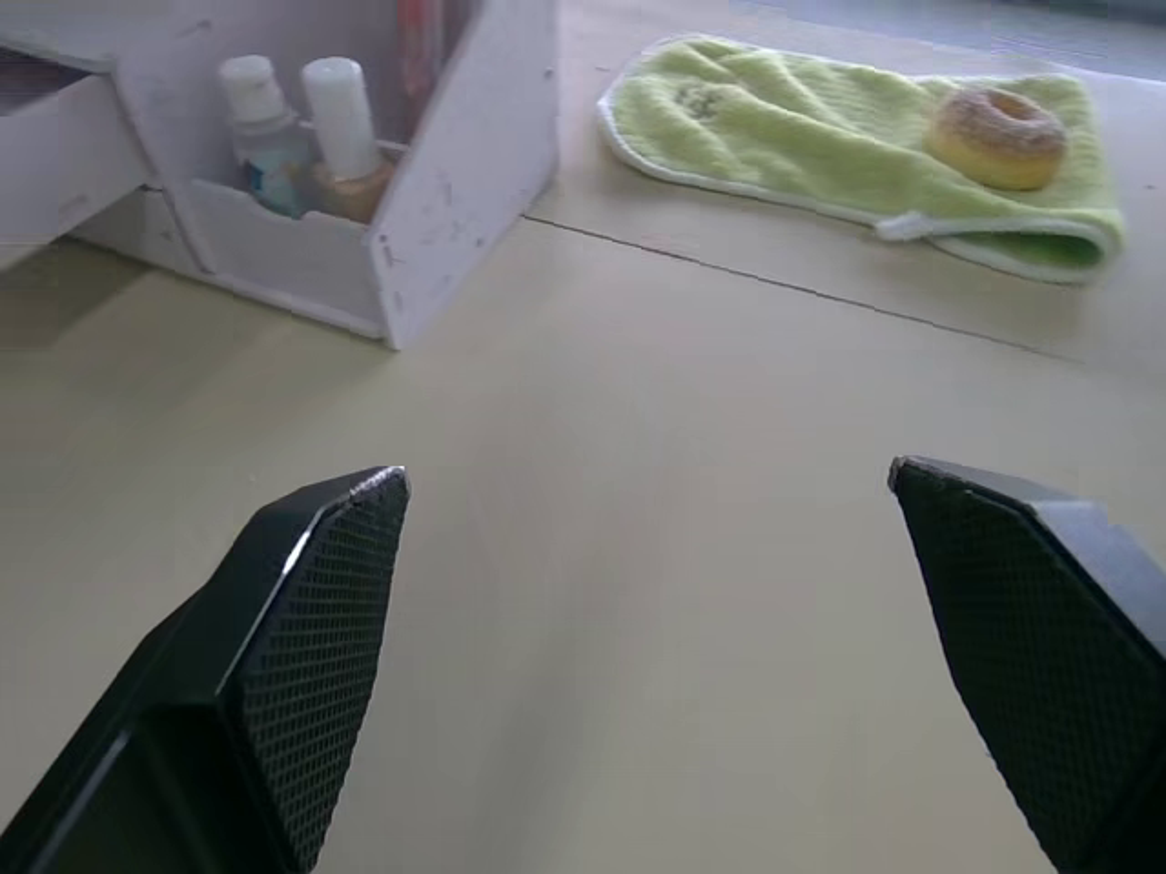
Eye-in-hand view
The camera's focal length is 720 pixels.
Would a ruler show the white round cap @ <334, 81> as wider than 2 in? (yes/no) no
